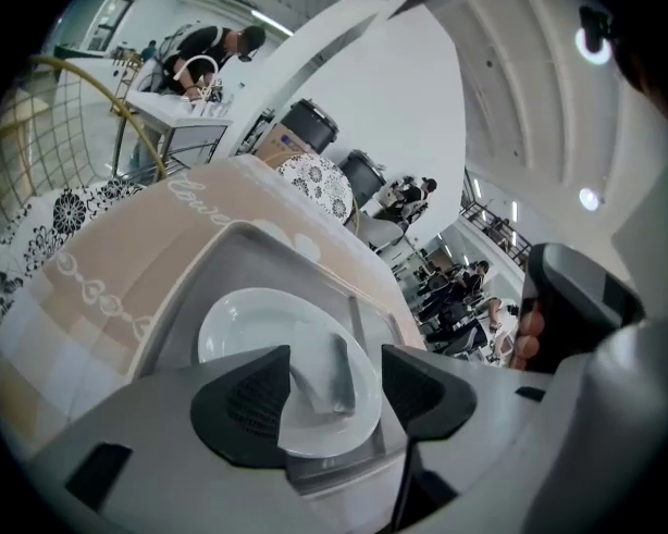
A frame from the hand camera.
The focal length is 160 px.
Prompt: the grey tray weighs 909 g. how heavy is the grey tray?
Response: it's 909 g

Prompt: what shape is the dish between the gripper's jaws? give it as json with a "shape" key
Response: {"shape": "round"}

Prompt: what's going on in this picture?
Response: a gripper with black jaws is held over a white plate on a grey tray, on a table with a checked cloth, while people work in a big bright room behind it.

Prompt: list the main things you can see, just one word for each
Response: plate, tray, gripper, tablecloth, people, table, chair

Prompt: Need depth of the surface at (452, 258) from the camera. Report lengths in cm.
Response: 552.6 cm

